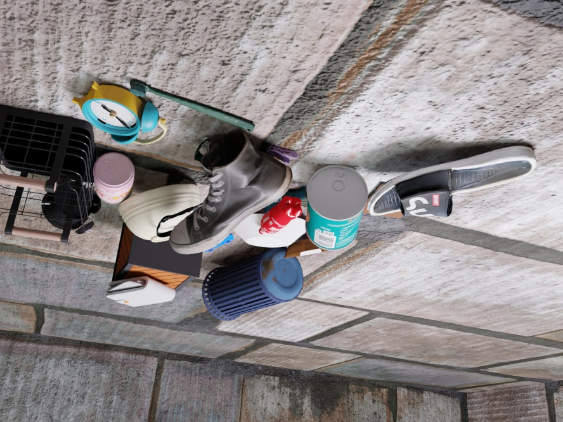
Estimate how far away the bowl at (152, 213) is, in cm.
105.8
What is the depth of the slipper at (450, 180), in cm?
90.5
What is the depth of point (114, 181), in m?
0.96
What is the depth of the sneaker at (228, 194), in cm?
92.2
